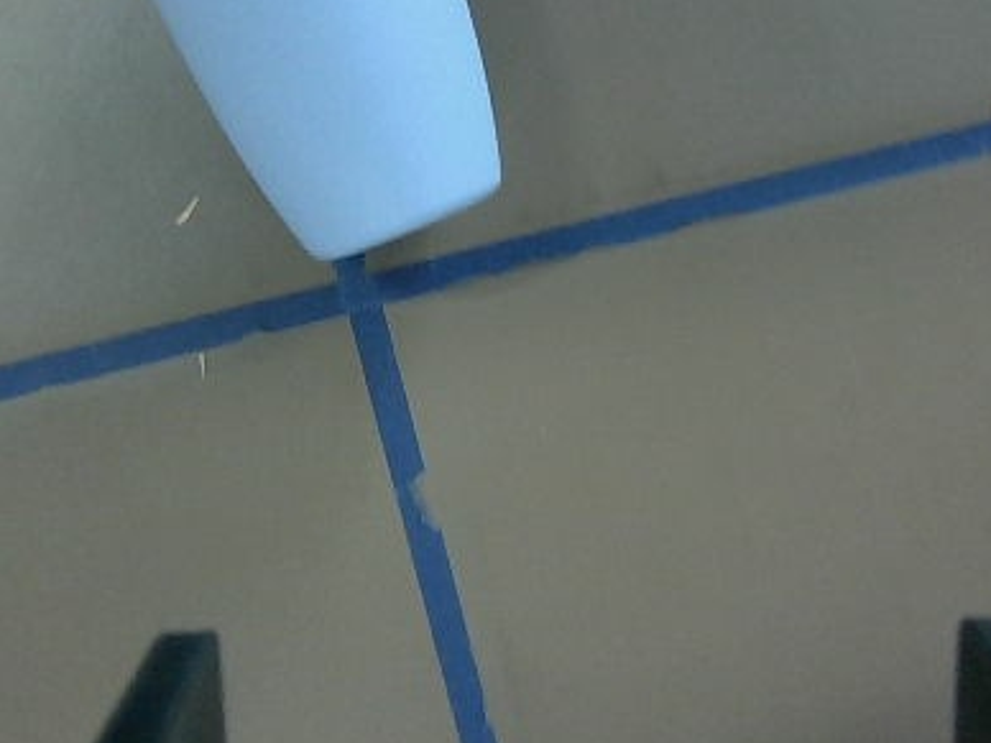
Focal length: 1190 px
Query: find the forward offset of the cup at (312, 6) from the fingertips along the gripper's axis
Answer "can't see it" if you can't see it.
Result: 12.3 centimeters
